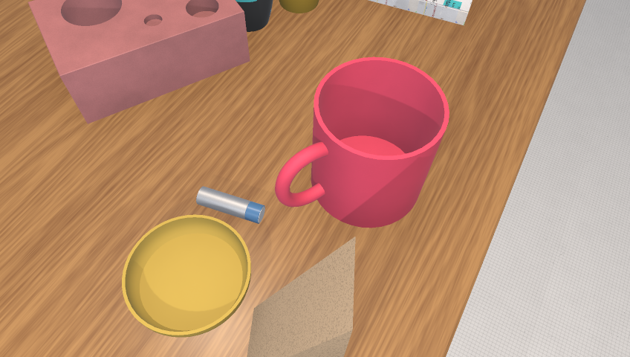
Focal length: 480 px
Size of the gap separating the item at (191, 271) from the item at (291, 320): 1 cm
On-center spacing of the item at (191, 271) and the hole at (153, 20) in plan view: 21 cm
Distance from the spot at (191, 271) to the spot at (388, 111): 19 cm
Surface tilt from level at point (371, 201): 90°
